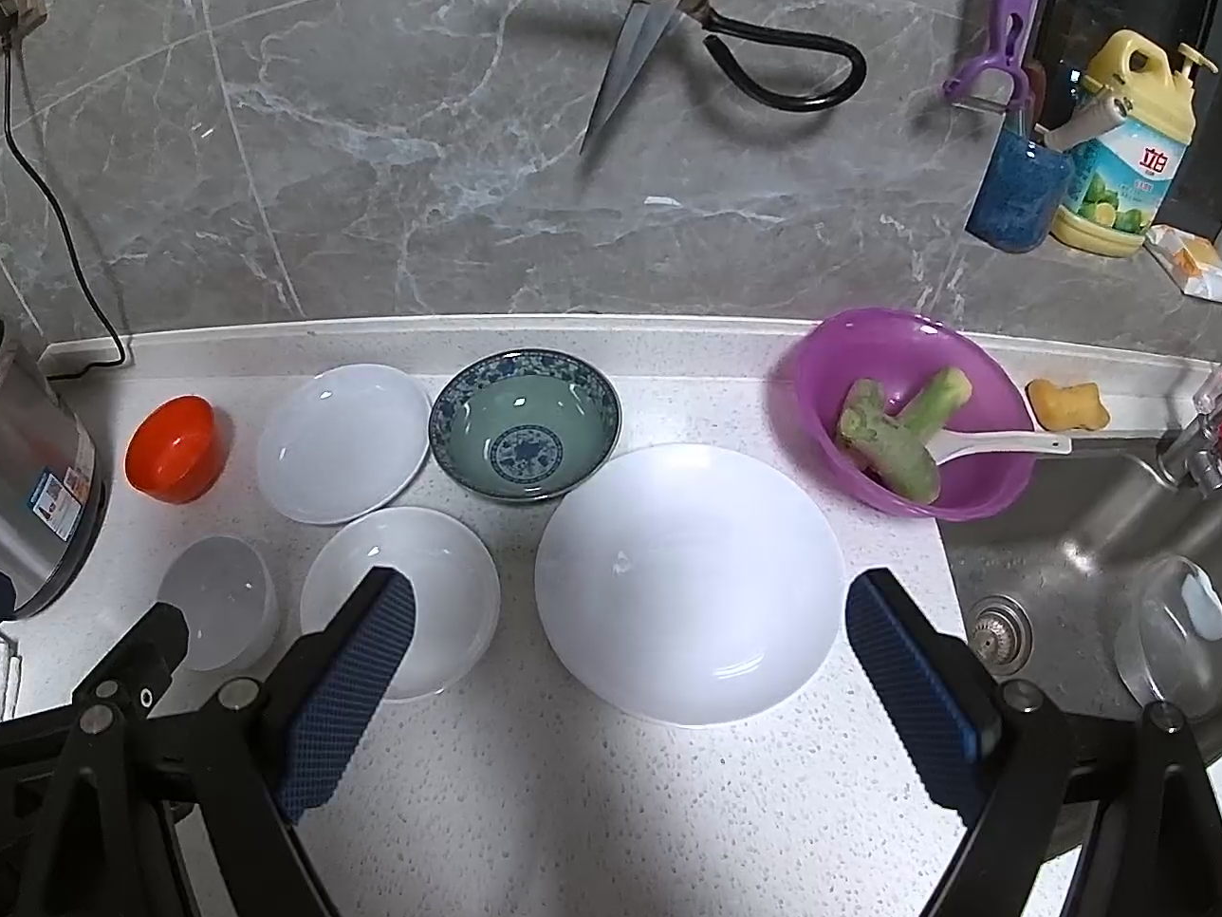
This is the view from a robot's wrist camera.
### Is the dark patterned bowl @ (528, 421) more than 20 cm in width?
No.

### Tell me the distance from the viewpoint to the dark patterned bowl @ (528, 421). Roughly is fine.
47 cm.

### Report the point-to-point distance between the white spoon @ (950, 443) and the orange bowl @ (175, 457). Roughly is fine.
70 cm.

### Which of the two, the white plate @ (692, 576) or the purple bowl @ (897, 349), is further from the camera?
The purple bowl.

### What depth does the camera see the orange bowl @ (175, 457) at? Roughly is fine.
43 cm.

